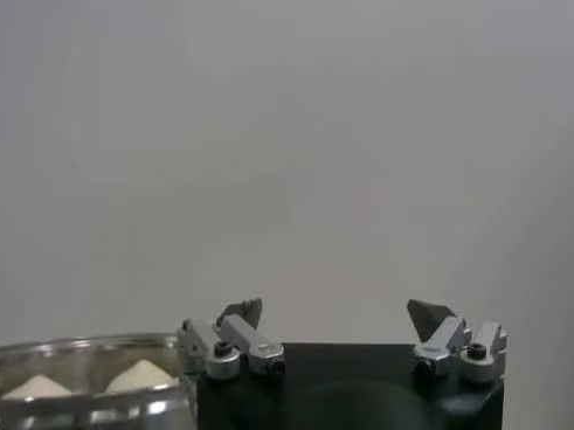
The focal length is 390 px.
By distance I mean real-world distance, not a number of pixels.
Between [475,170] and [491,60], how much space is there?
16.7 centimetres

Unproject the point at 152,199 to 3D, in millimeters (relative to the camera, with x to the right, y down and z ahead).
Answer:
(-195, -23, 585)

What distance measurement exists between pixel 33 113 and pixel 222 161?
0.284 metres

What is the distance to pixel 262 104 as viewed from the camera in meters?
0.574

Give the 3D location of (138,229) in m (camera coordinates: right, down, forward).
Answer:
(-0.216, 0.022, 0.586)

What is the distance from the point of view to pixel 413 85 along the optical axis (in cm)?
56.5

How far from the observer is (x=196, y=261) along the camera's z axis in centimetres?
58.1

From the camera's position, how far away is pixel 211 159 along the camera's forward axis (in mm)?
580

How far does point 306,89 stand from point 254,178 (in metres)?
0.152

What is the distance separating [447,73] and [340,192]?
24.0 centimetres

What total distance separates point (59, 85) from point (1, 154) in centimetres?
13.2

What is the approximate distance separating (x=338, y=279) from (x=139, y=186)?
0.323 meters

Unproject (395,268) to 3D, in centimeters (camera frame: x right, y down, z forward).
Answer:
(16.5, 8.0, 57.3)

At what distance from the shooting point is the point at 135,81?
58.3cm

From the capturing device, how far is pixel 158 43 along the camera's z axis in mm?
580

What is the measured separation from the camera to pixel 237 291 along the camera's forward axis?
57.7cm

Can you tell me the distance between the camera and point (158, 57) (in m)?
0.580

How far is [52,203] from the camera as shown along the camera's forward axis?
23.40 inches
